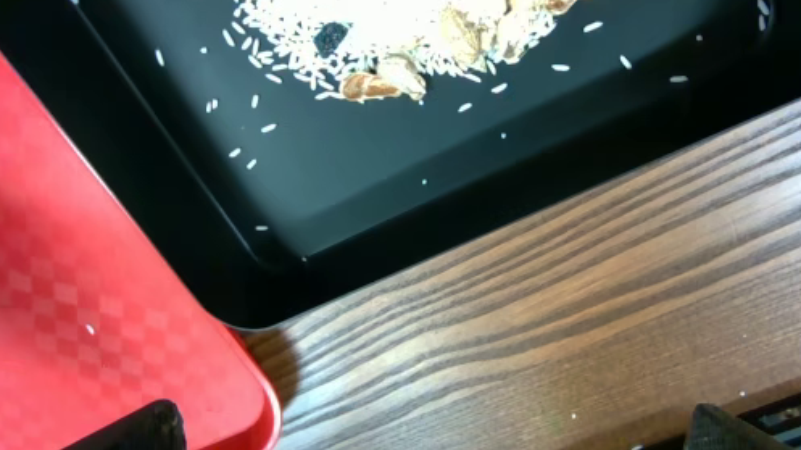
1. Looking down from my wrist, is the black tray at (390, 178) off to my left?
A: No
B: Yes
B
2. Is the red tray at (71, 334) on the gripper's right or left side?
A: right
B: left
B
3. Estimate the distance between the camera and the black tray at (390, 178).
A: 45.0 cm
B: 23.6 cm
B
4. How far off is the red tray at (71, 334) from whoever took this picture?
A: 58.4 cm
B: 28.8 cm
C: 118.4 cm
B
